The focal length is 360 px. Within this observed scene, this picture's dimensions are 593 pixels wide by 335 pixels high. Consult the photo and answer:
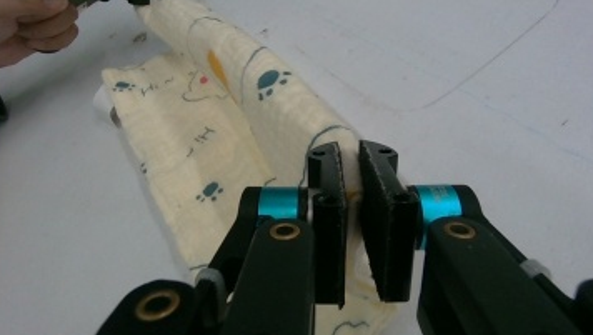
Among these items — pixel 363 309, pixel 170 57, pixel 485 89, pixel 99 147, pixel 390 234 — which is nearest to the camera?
pixel 390 234

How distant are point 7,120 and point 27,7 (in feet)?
0.475

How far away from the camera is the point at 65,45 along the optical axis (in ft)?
1.111

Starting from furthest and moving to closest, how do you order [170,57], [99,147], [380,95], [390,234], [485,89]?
[170,57], [99,147], [380,95], [485,89], [390,234]

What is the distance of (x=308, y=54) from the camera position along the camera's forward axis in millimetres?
264

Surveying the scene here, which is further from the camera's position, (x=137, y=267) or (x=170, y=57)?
(x=170, y=57)

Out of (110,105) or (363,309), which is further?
(110,105)

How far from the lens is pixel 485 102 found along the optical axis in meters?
0.188

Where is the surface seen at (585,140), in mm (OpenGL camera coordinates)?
(131, 12, -157)

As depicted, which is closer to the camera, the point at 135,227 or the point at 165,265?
the point at 165,265

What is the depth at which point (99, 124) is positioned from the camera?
308mm

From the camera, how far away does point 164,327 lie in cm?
5.2

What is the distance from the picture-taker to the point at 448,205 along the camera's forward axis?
8.0 centimetres

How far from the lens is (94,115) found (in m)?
0.319

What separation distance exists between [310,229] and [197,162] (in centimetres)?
18.1

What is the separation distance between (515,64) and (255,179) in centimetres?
16.0

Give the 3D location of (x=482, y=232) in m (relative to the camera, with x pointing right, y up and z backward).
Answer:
(0.035, -0.012, -0.067)

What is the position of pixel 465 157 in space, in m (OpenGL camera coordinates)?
(0.083, 0.005, -0.174)

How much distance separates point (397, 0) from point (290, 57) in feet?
0.298

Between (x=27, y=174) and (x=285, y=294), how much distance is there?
0.330 m

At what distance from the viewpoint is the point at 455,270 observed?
0.191 feet

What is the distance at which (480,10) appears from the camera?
22.9cm

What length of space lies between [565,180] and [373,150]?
0.357 feet
